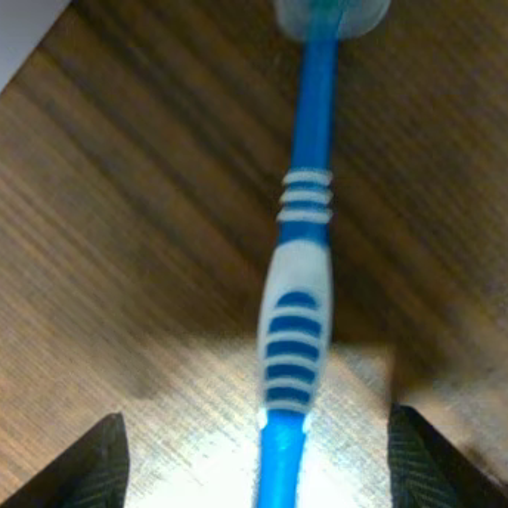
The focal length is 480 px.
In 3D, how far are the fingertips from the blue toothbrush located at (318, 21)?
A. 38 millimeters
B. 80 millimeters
B.
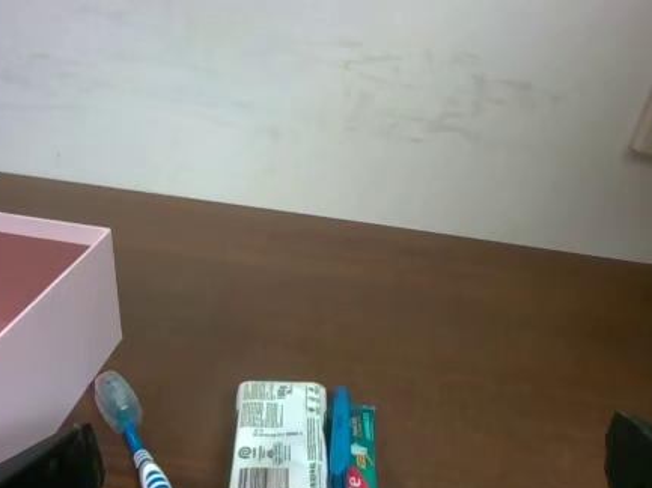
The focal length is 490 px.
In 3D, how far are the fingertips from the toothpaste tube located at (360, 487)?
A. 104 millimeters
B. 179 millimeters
B.
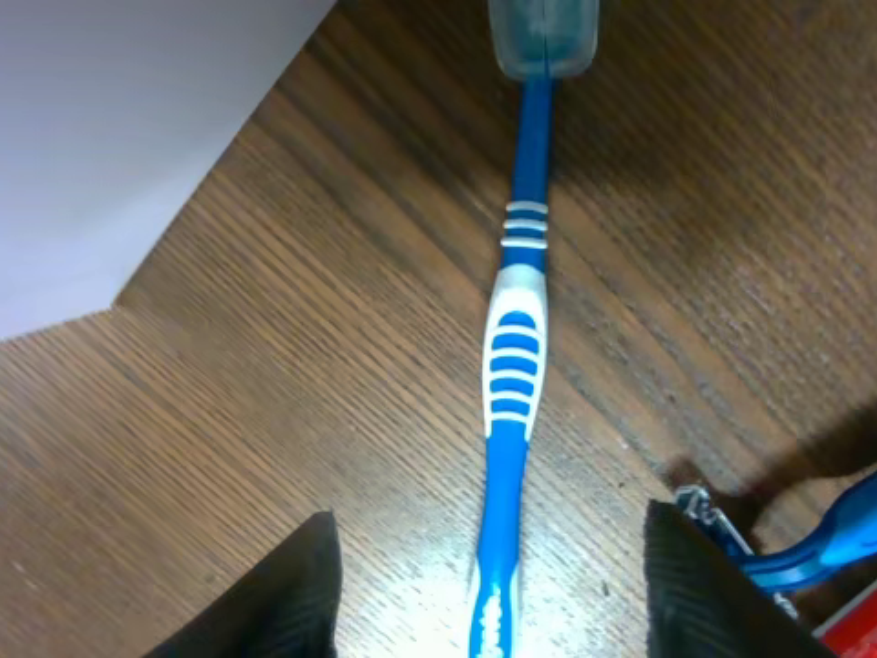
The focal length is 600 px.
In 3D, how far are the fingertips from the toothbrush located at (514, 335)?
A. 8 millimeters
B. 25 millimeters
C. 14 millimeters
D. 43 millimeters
D.
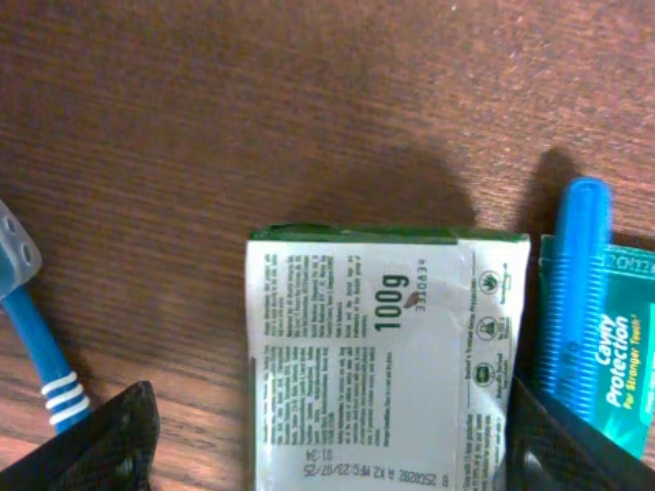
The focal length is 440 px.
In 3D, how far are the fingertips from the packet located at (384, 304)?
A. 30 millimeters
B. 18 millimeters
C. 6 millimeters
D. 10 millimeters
A.
